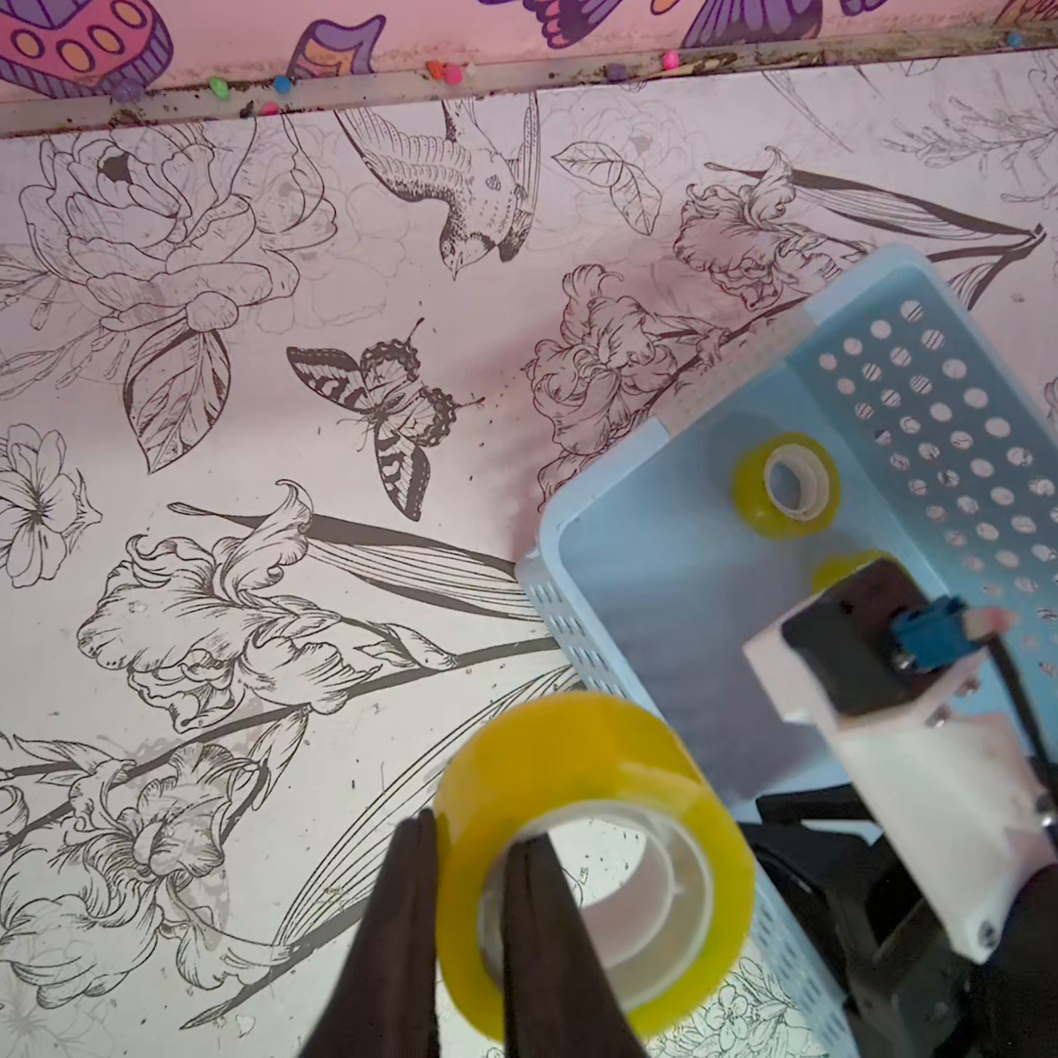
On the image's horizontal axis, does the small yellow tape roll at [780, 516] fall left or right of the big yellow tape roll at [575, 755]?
right
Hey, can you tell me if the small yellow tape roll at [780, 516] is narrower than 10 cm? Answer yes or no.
yes
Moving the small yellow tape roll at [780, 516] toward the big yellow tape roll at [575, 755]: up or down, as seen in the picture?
down
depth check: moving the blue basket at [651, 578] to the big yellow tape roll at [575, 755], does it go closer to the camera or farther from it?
closer
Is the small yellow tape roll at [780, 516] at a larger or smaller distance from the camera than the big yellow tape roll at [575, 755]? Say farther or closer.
farther
